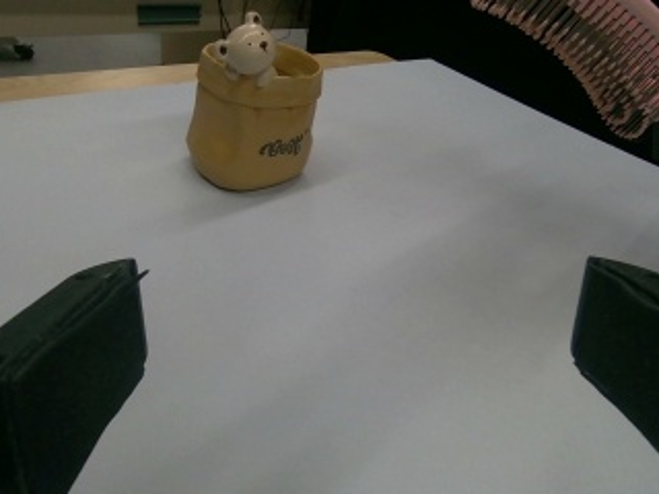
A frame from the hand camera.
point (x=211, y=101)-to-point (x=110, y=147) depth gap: 41 mm
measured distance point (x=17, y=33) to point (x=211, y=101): 1286 mm
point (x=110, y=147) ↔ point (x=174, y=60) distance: 1905 mm
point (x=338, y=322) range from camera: 227 mm
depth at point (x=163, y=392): 178 mm
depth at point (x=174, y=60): 1966 mm
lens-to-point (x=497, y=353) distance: 234 mm
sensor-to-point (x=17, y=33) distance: 1168 mm
